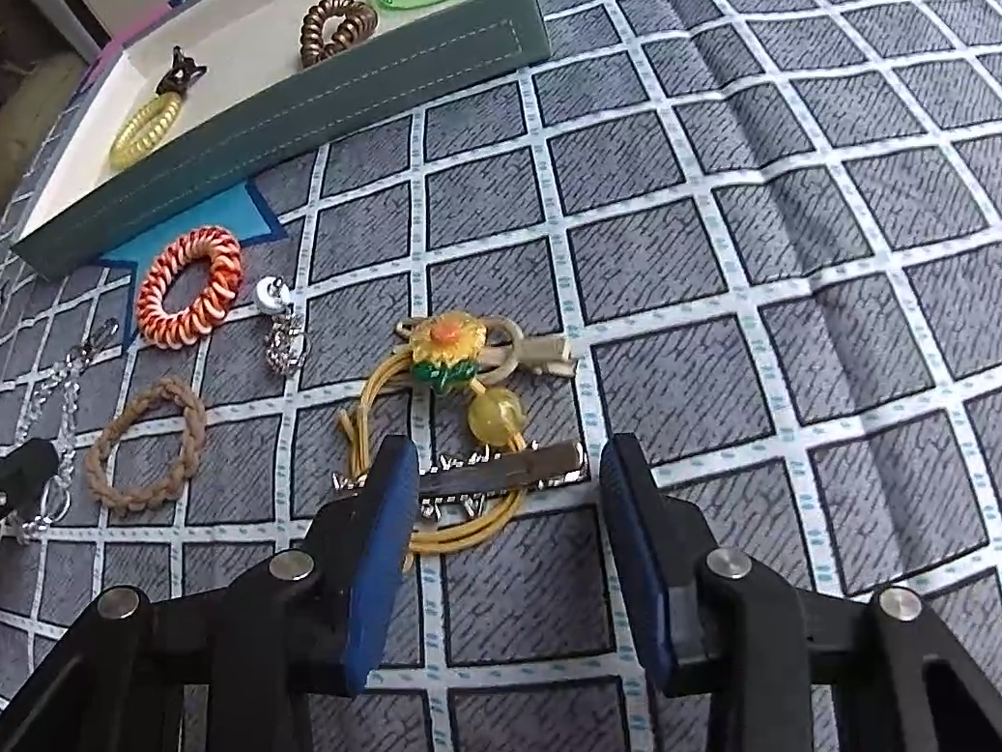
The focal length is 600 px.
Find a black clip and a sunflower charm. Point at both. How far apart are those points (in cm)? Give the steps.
Black clip: at (186, 69), depth ≈ 30.4 cm
Sunflower charm: at (443, 347), depth ≈ 14.4 cm
Gap across the image ≈ 23.6 cm
Depth gap = 30.4 - 14.4 = 16.0 cm
Distance = √(gap across the image² + depth gap²) = √(23.6² + 16.0²) = 28.5 cm
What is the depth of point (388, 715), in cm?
11.0
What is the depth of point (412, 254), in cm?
18.1
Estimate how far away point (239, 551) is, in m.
0.144
